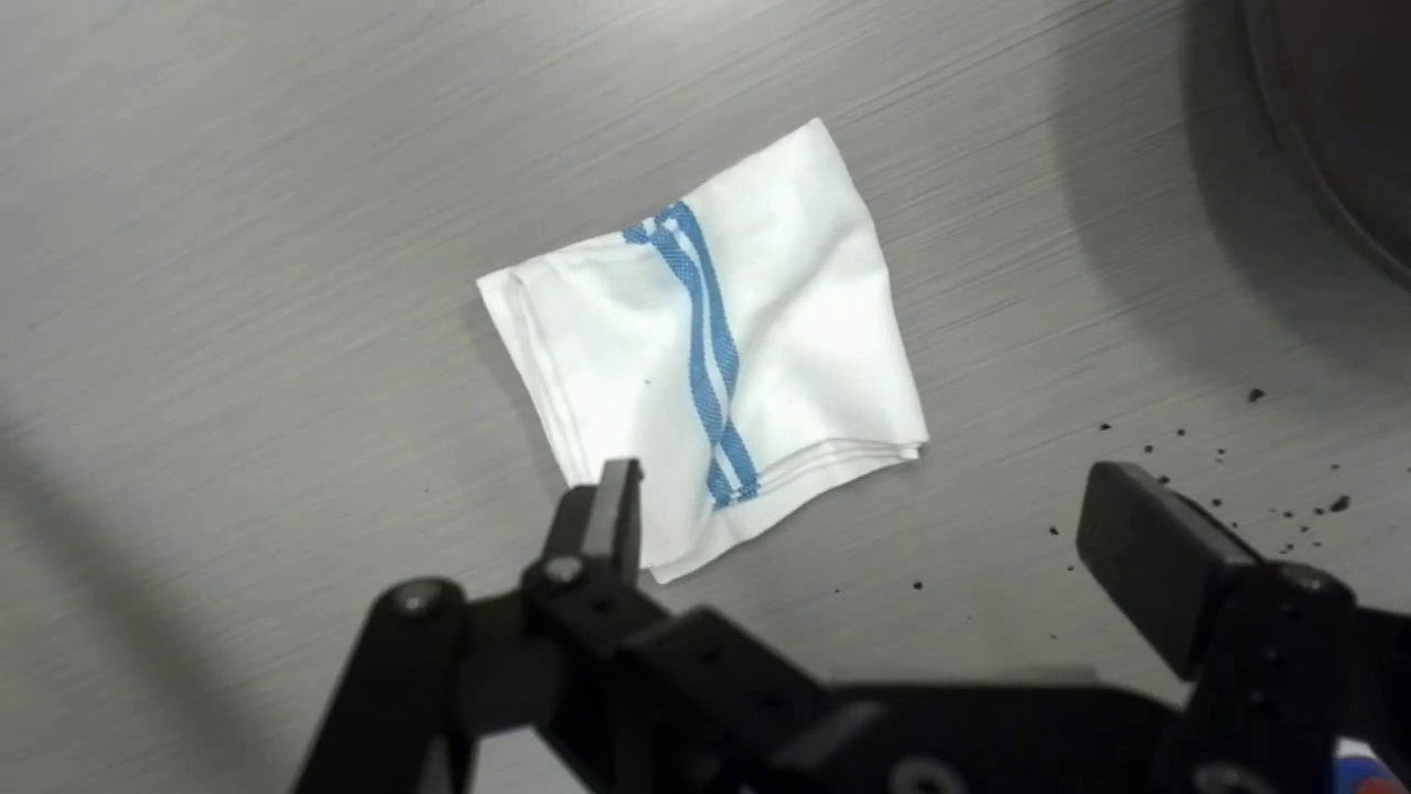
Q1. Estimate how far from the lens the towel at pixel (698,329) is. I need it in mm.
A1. About 349mm

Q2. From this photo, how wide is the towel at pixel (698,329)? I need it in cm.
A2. About 16.5cm

